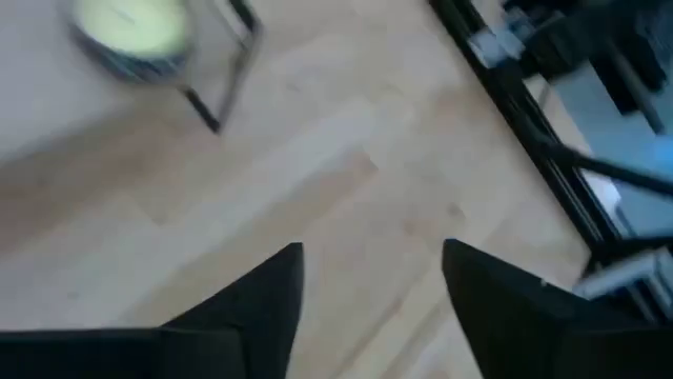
[request] The surface at 179,253 and the surface at 480,318: which is further from the camera?
[reply] the surface at 179,253
[request] Give me the direct distance from the surface at 627,231 to the surface at 651,336. In millimetres, please.
[reply] approximately 782 millimeters
[request] What is the depth value of the surface at 375,81? In millimetres, please.
[reply] approximately 486 millimeters
[request] If you measured from the camera, how much farther would the surface at 627,231 be than the surface at 16,191? In millimetres, please.
[reply] approximately 350 millimeters
[request] Estimate the real-world distance between the surface at 179,253 and the surface at 480,318. In millimetres, please.
[reply] approximately 313 millimeters
[request] Which is further into the scene, the surface at 17,39 or the surface at 651,336?
[reply] the surface at 17,39
[request] The surface at 16,191 from the surface at 375,81, distance? In millimetres, please.
[reply] approximately 414 millimeters
